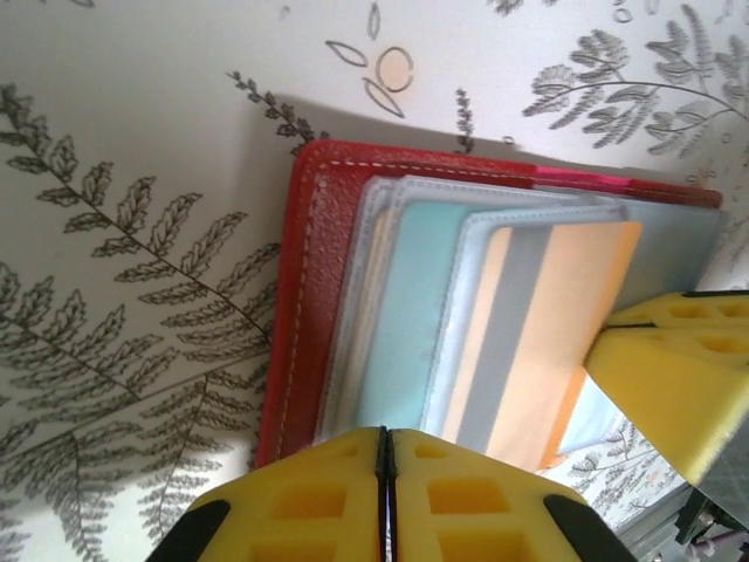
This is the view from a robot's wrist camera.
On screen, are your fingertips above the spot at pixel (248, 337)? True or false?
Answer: False
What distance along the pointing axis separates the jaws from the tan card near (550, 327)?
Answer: 3.3 cm
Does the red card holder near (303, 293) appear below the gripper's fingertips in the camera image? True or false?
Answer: False
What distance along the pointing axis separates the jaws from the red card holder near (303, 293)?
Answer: 0.7 cm
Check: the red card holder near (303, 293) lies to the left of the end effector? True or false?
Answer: True
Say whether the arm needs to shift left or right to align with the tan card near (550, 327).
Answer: Right
